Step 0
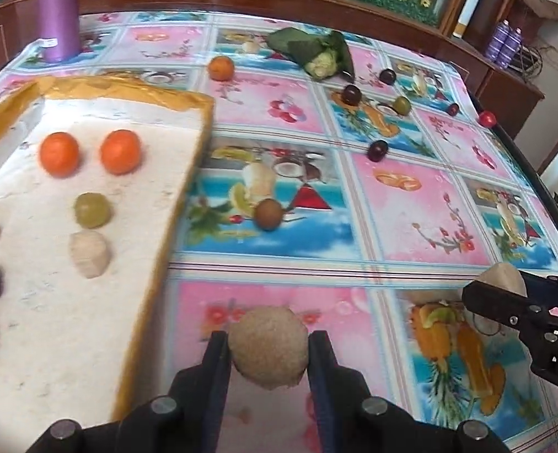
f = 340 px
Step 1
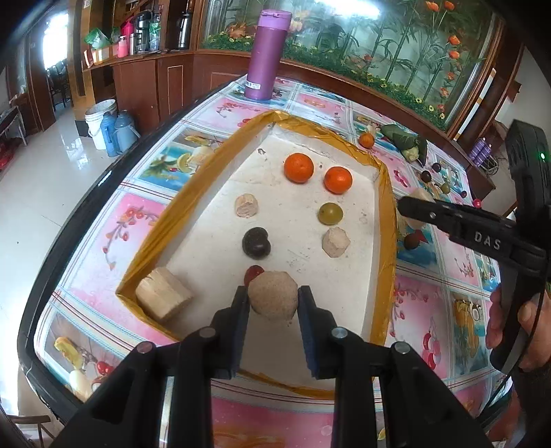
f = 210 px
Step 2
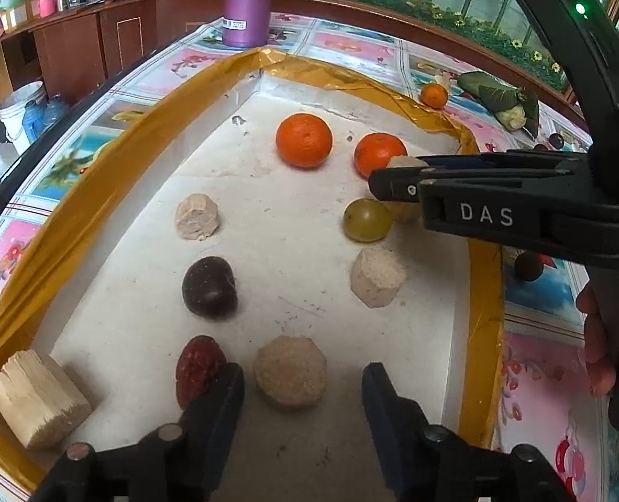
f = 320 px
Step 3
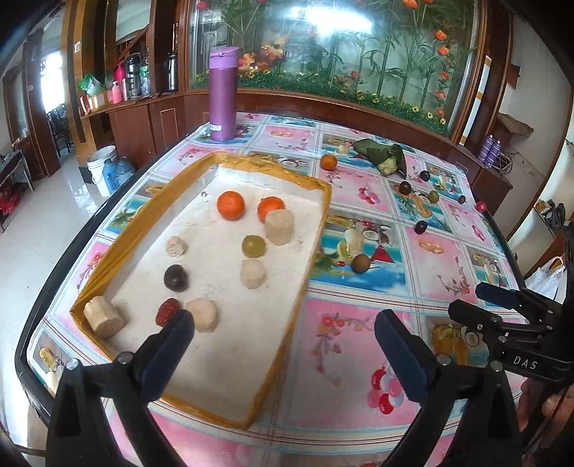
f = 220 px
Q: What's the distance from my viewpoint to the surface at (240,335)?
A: approx. 18.2 centimeters
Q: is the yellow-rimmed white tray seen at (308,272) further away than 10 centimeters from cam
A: yes
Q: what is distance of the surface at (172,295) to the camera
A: approx. 19.8 centimeters
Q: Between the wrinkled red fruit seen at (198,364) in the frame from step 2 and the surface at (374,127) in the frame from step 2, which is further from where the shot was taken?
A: the surface at (374,127) in the frame from step 2
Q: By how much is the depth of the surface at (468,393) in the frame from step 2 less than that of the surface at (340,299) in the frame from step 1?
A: 6.4 centimeters
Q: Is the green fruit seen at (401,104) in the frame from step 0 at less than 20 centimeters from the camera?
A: no
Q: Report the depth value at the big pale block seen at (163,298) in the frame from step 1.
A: approx. 11.5 centimeters
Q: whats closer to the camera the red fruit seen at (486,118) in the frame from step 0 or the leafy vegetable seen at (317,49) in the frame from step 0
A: the leafy vegetable
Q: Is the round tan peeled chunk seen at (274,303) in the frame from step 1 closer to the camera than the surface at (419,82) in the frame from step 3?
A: yes
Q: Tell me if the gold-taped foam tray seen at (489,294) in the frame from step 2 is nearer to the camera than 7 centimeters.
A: no
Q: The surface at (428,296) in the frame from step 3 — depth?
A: approx. 22.8 centimeters
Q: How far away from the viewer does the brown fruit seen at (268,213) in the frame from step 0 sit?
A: approx. 22.5 centimeters
